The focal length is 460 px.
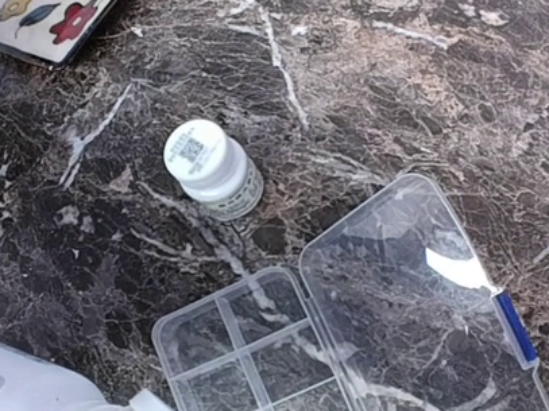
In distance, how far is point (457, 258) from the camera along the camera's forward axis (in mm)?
188

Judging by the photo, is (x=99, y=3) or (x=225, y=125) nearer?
(x=225, y=125)

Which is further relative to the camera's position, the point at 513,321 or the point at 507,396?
the point at 507,396

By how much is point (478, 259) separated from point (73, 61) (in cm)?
25.8

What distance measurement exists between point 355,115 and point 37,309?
0.623 ft

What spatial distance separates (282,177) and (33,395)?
14.7 centimetres

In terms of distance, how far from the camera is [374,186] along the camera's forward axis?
0.676ft

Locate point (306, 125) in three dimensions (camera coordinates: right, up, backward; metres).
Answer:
(0.016, 0.038, -0.221)

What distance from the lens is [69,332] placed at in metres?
0.208

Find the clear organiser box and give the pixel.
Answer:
[265,371]

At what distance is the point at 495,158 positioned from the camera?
0.200m

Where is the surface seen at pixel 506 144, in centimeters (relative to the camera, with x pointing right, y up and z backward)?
(11.0, 3.0, -20.1)

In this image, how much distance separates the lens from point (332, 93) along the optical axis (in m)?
0.225

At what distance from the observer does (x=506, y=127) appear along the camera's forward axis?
0.667 feet

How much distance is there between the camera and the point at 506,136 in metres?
0.202

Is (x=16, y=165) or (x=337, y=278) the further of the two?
(x=16, y=165)

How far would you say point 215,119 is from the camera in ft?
0.763

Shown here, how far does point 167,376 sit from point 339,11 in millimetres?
209
